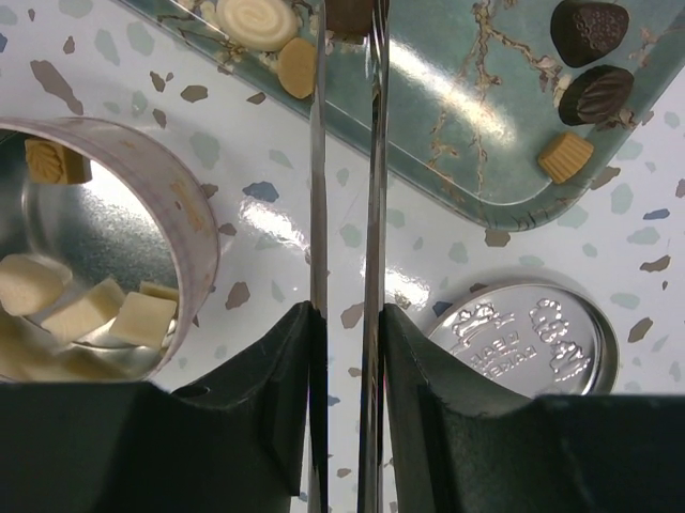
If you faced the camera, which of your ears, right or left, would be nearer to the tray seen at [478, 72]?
Left.

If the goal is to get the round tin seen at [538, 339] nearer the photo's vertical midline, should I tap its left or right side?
Right.

